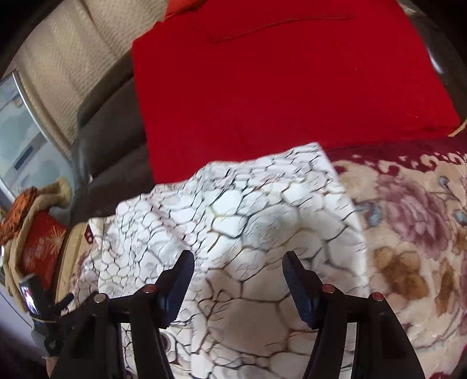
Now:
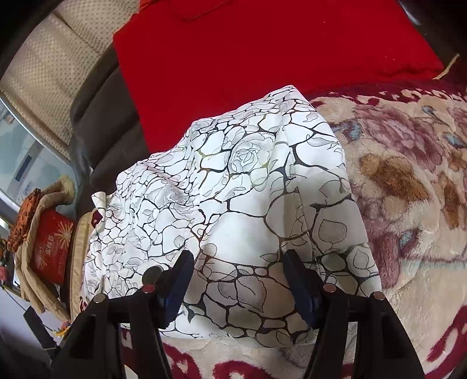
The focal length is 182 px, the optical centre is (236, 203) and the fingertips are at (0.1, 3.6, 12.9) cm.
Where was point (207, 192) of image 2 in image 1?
[216, 259]
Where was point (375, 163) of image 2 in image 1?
[388, 257]
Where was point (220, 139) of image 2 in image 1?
[236, 200]
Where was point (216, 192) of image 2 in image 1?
[225, 262]
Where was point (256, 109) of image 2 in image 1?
[279, 172]
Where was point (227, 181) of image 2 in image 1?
[239, 252]
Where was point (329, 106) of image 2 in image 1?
[353, 177]
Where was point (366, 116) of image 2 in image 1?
[387, 196]
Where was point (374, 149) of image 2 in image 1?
[390, 241]
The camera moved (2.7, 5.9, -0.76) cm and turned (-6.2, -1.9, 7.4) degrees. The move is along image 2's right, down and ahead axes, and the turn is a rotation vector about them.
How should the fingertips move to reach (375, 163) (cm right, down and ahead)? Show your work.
In image 1: (388, 257)
Lens distortion: too large to triangulate
Depth ≈ 13.5 cm
Right of the camera ≈ 13.4 cm
Down from the camera ≈ -3.9 cm
Offset = (right, down, depth) - fingertips = (13.4, -3.9, 13.5) - (0.1, 3.6, 12.9) = (13.3, -7.5, 0.6) cm
Would the fingertips close on that exact spot? no
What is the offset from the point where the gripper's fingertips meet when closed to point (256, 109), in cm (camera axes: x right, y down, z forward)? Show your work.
In image 1: (279, 172)
Lens distortion: too large to triangulate
Depth ≈ 23.3 cm
Right of the camera ≈ 2.8 cm
Down from the camera ≈ -13.4 cm
Offset = (right, down, depth) - fingertips = (2.8, -13.4, 23.3) - (0.1, 3.6, 12.9) = (2.7, -17.0, 10.4) cm
Would the fingertips close on that exact spot? no
